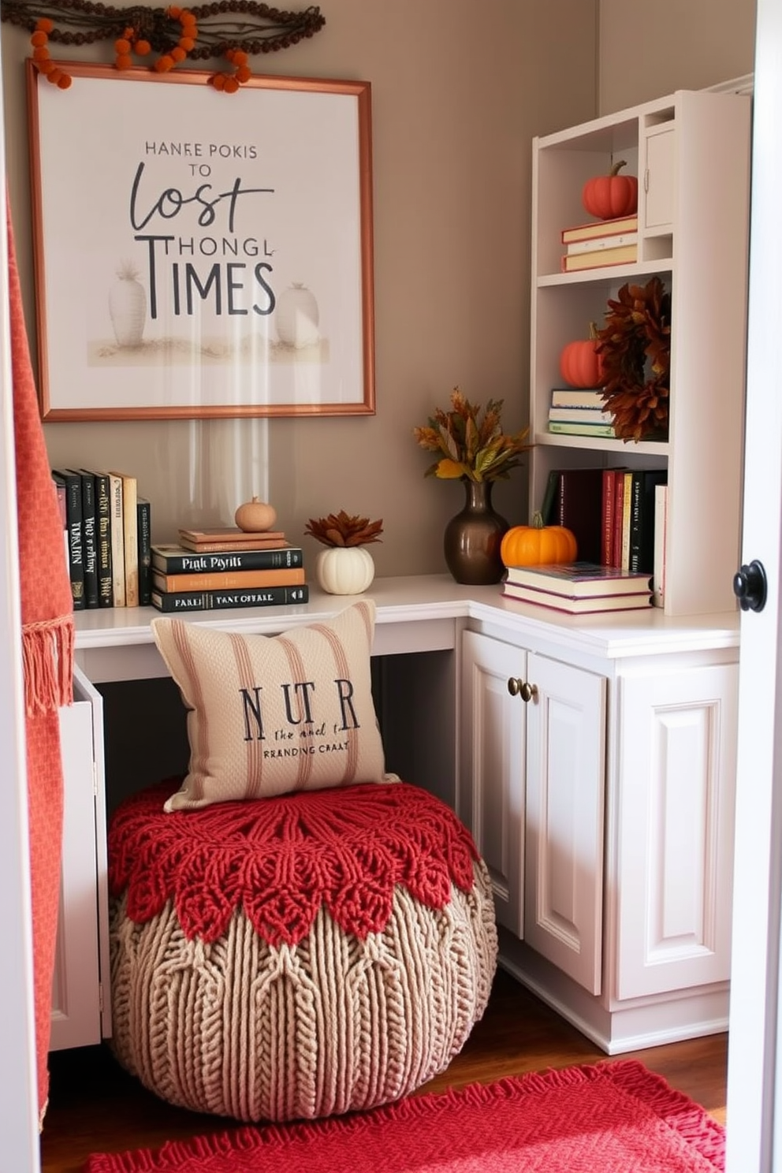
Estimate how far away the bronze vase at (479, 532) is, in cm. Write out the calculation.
Opposite edges: (480, 482), (471, 585)
Physical size ≈ 23.6 cm
Apparent size = √((480 − 471)² + (585 − 482)²) = 103 px
Focal length ≈ 1360 px
Depth = focal length × physical size / apparent size = 1360 × 23.6 / 103 = 311.6 cm
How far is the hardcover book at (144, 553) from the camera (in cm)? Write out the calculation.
Opposite edges: (143, 500), (146, 606)
Physical size ≈ 22.3 cm
Apparent size = √((146 − 143)² + (606 − 500)²) = 106 px
Depth = focal length × physical size / apparent size = 1360 × 22.3 / 106 = 286.1 cm
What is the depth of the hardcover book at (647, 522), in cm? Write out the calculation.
Opposite edges: (651, 470), (643, 574)
Physical size ≈ 21.7 cm
Apparent size = √((651 − 643)² + (574 − 470)²) = 104 px
Depth = focal length × physical size / apparent size = 1360 × 21.7 / 104 = 283.8 cm
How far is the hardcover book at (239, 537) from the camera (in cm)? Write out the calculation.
Opposite edges: (178, 541), (285, 537)
Physical size ≈ 22.6 cm
Apparent size = √((285 − 178)² + (541 − 537)²) = 107 px
Depth = focal length × physical size / apparent size = 1360 × 22.6 / 107 = 287.3 cm
